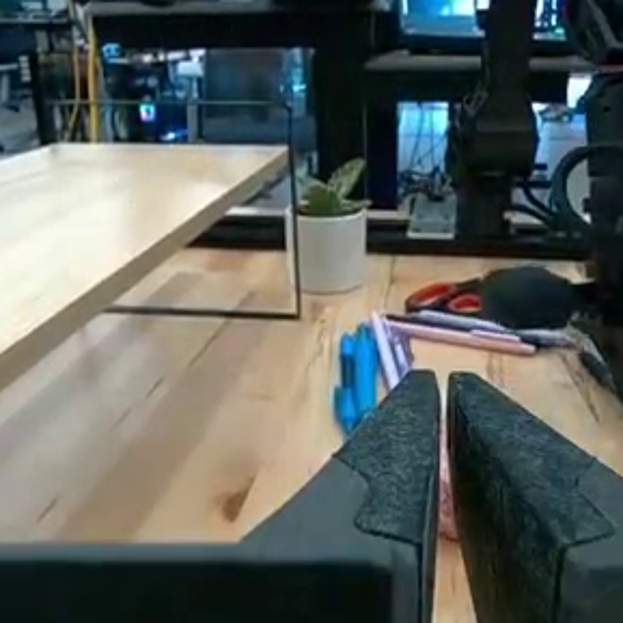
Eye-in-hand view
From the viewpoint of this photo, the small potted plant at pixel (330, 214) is 65.5 centimeters away.
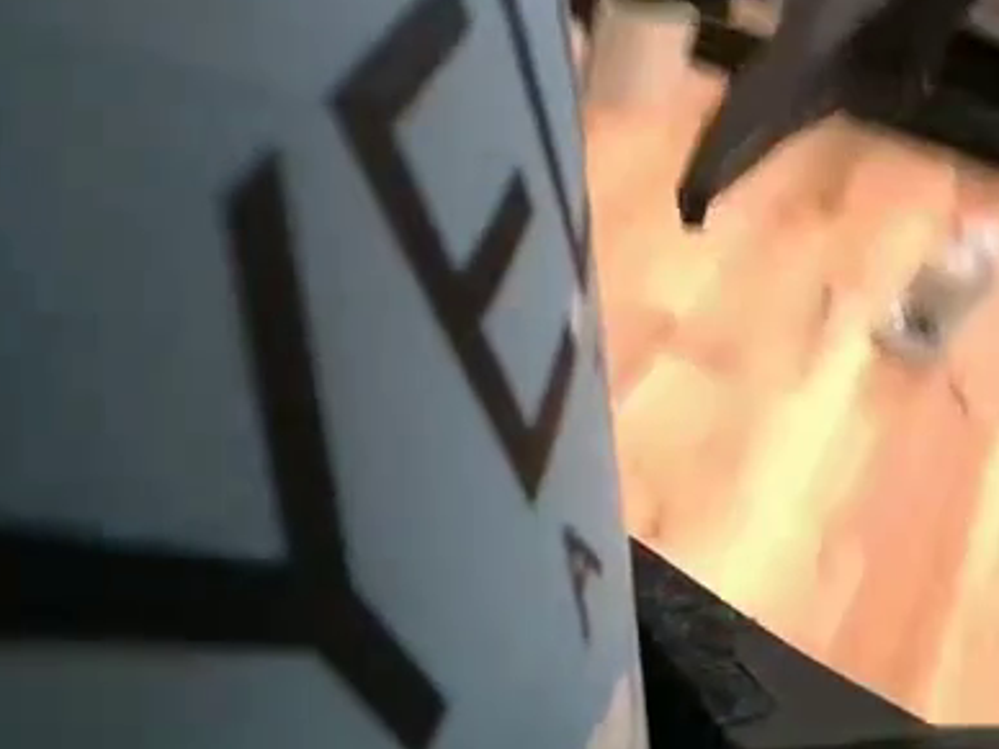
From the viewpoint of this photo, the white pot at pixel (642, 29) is 59.2 centimeters away.
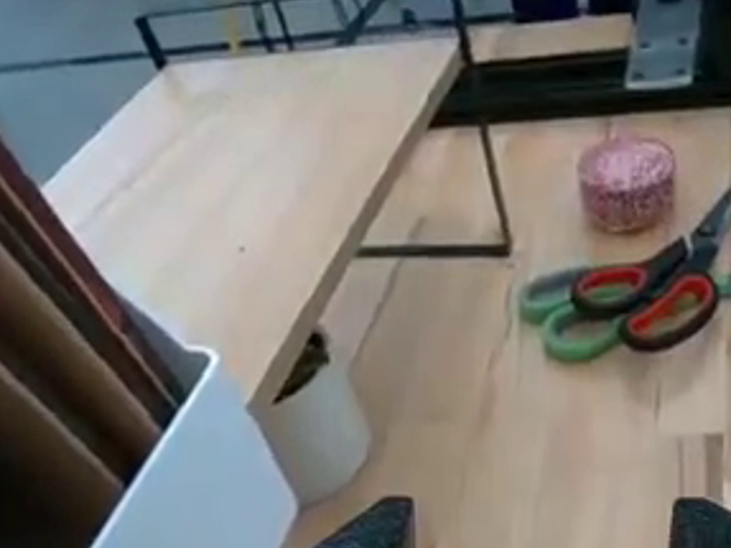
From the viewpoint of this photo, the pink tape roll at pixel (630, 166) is 52.6 centimeters away.
